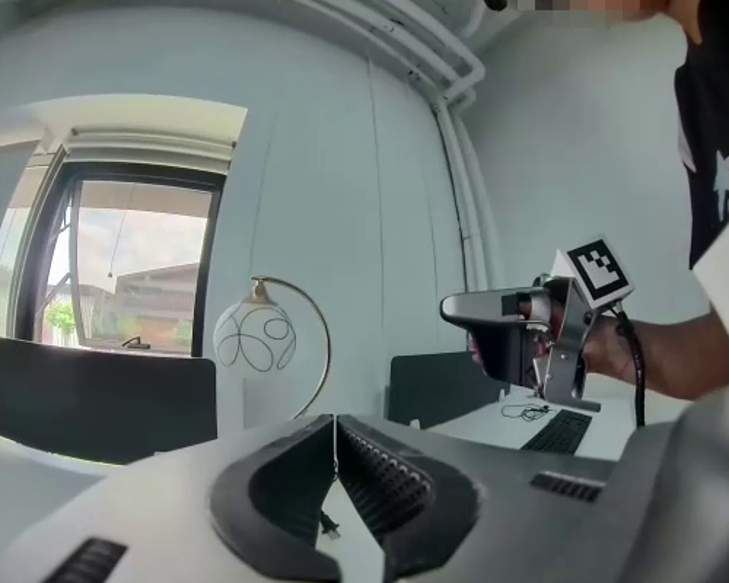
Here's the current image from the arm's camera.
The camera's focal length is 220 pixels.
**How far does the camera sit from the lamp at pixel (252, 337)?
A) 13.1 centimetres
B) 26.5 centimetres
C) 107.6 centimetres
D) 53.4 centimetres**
B) 26.5 centimetres

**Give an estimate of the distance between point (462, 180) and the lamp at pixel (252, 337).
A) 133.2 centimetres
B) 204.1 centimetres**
A) 133.2 centimetres

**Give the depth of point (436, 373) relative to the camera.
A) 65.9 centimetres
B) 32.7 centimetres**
A) 65.9 centimetres

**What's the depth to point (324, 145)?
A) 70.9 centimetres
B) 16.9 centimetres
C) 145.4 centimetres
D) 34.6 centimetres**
A) 70.9 centimetres

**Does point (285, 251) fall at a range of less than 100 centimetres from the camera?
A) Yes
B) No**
A) Yes

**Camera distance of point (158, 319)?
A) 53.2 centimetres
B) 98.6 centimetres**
A) 53.2 centimetres

